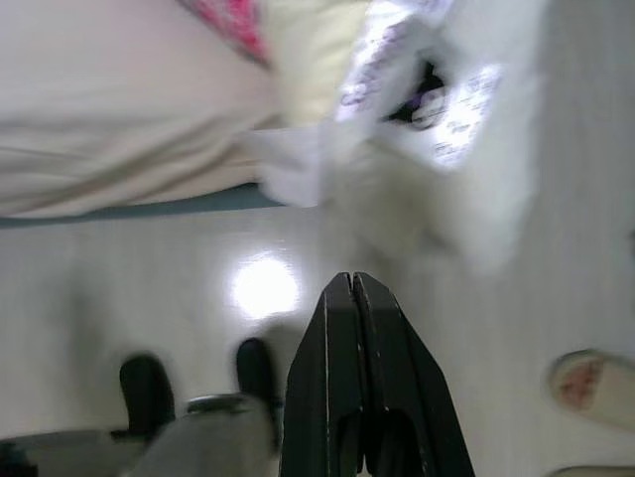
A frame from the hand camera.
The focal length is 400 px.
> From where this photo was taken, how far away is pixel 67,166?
around 35.3 centimeters
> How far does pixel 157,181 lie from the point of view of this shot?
around 37.5 centimeters
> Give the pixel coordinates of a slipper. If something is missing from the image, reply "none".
594,383
